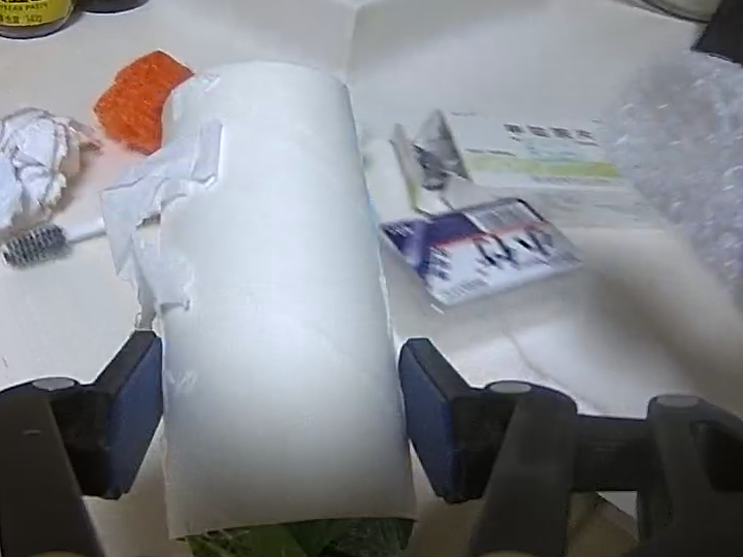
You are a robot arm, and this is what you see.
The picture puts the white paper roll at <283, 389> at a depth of 5.2 in.
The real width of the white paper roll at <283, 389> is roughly 1.8 in.
